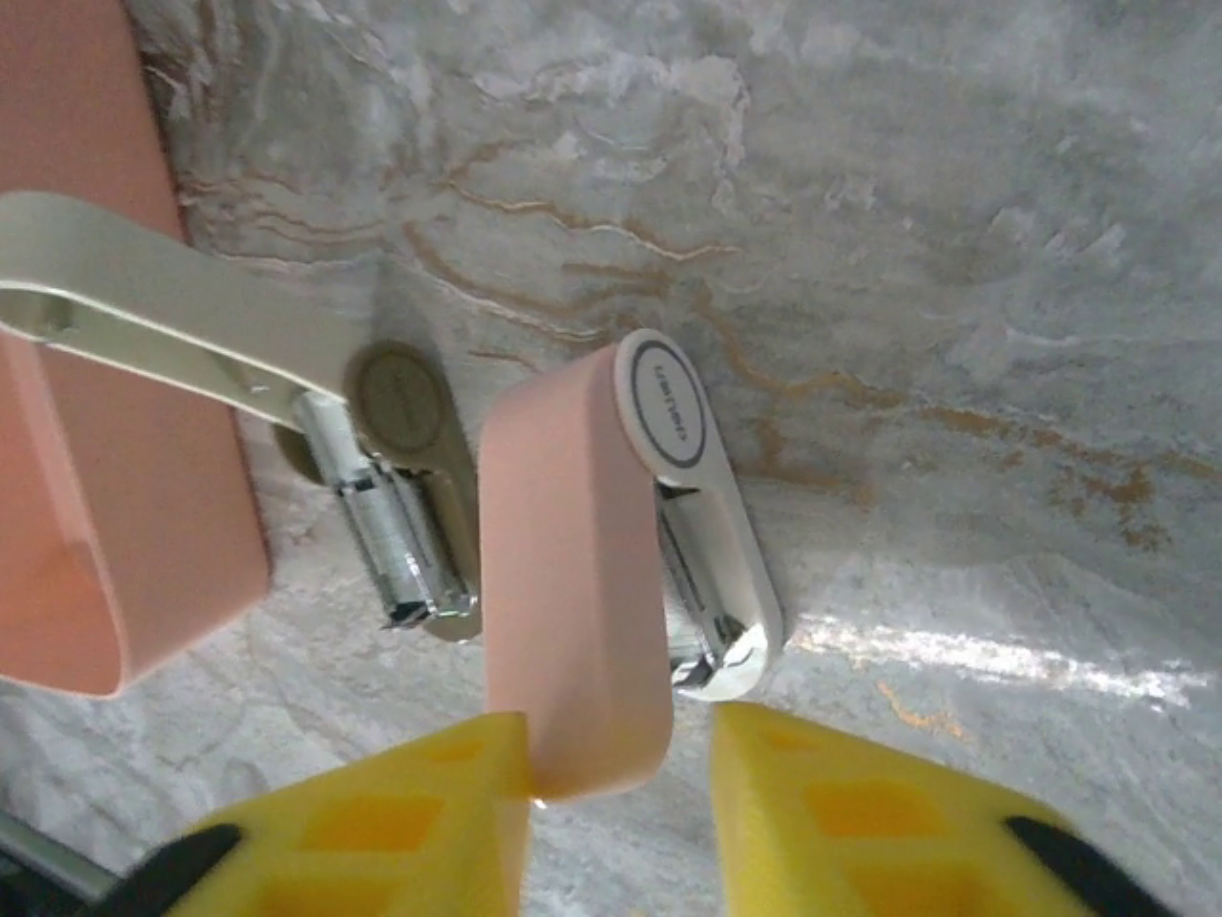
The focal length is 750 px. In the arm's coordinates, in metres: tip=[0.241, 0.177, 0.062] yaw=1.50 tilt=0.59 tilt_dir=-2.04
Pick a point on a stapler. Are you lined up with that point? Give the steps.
Stapler: pixel (631, 593)
Spot straight below the gripper: (629, 734)
Gap right in the picture ≈ -0.005 m
Gap up in the picture ≈ 0.015 m
Picture right, in the arm's axes = (cos(yaw), sin(yaw)) = (cos(1.50), sin(1.50)) = (0.071, 0.997)
Picture up, in the arm's axes = (-sin(yaw), cos(yaw)) = (-0.997, 0.071)
Move = gap right × picture right + gap up × picture up = -0.005 × (0.071, 0.997) + 0.015 × (-0.997, 0.071) = (-0.015, -0.004) m
Target = tip + move = (0.241, 0.177) + (-0.015, -0.004) = (0.226, 0.173) m
Length of the move = √((-0.015)² + (-0.004)²) = 0.016 m
Lined up (within 0.02 m)? 0.016 < 0.02, so yes
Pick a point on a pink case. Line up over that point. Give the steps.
Pink case: pixel (134, 553)
Spot straight below the gripper: (629, 734)
Gap right in the picture ≈ -0.136 m
Gap up in the picture ≈ -0.002 m
Picture right, in the arm's axes = (cos(yaw), sin(yaw)) = (cos(1.50), sin(1.50)) = (0.071, 0.997)
Picture up, in the arm's axes = (-sin(yaw), cos(yaw)) = (-0.997, 0.071)
Move = gap right × picture right + gap up × picture up = -0.136 × (0.071, 0.997) + (-0.002) × (-0.997, 0.071) = (-0.008, -0.136) m
Target = tip + move = (0.241, 0.177) + (-0.008, -0.136) = (0.233, 0.041) m
Length of the move = √((-0.008)² + (-0.136)²) = 0.136 m
Lined up to begin with (within 0.02 m)? 0.136 ≥ 0.02, so no
